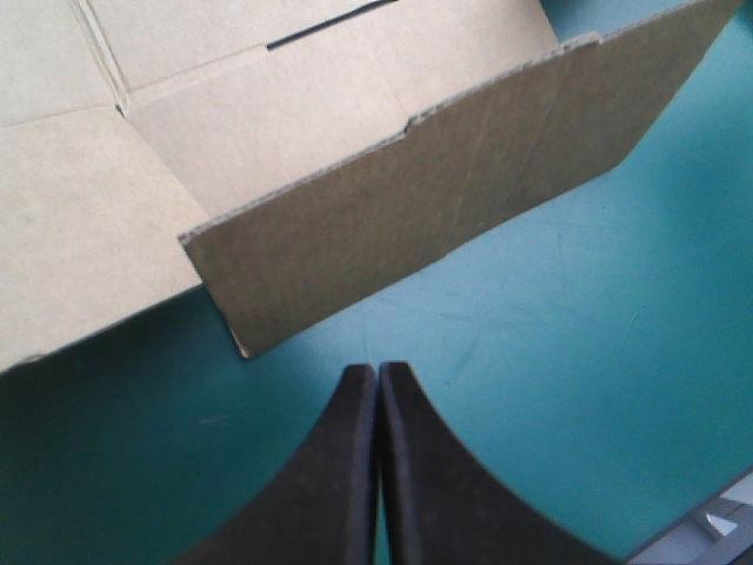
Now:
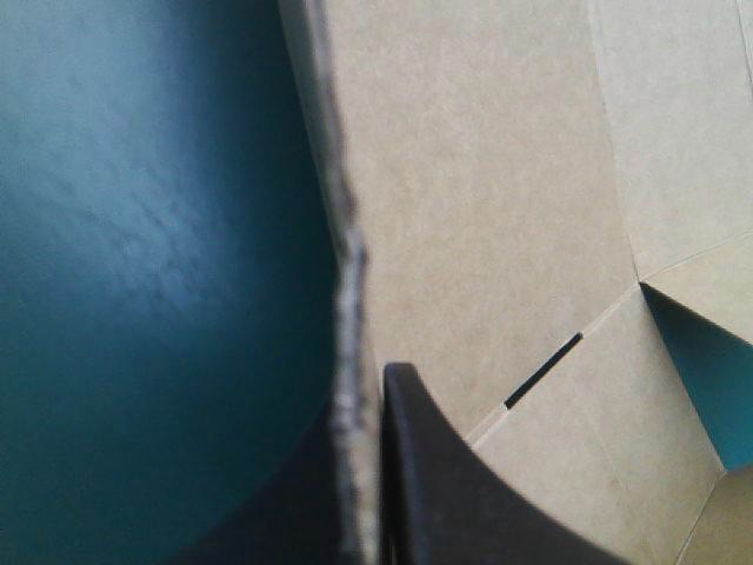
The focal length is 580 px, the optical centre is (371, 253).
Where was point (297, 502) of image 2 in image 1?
on the gripper
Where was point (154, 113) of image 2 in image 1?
out of view
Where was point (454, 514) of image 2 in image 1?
on the gripper
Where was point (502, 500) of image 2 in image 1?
on the gripper
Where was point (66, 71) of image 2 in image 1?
out of view
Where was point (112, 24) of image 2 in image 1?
out of view
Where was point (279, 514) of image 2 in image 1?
on the gripper
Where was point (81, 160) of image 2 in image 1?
out of view
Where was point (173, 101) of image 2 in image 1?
out of view
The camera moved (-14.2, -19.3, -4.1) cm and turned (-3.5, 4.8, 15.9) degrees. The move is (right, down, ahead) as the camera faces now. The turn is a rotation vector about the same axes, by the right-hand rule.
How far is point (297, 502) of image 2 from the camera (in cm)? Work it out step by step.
In image 1: it moves with the camera, so can't triangulate
Depth: about 7.1 cm
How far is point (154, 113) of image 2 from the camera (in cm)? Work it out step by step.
In image 1: out of view, so can't triangulate
Depth: about 23.2 cm
